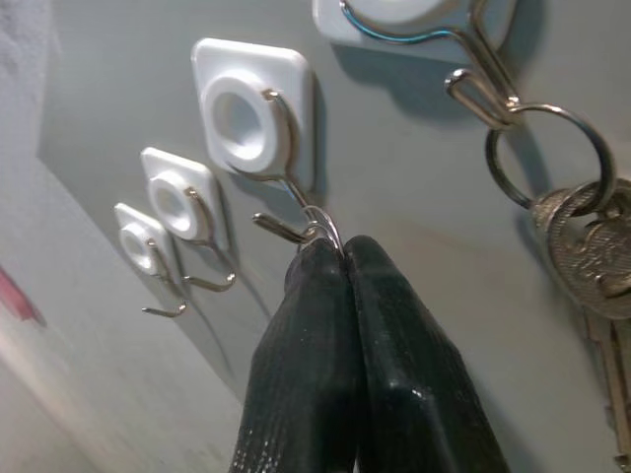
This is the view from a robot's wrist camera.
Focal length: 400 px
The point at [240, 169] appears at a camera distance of 5.1 inches.
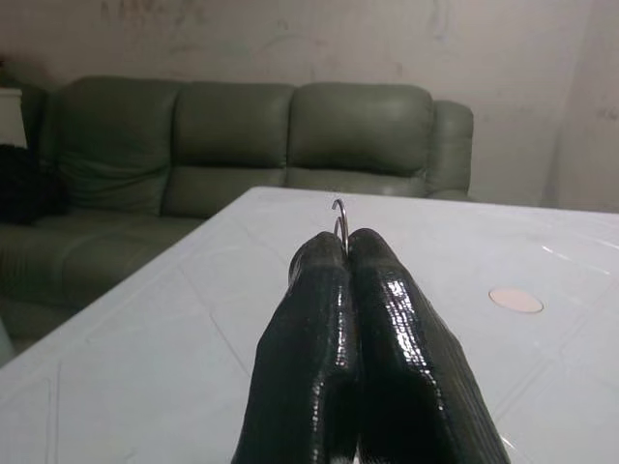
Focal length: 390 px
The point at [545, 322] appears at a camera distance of 13.5 inches.
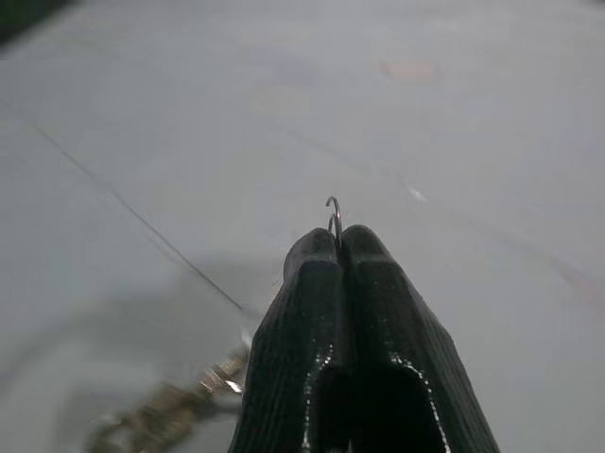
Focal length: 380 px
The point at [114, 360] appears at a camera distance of 4.7 inches.
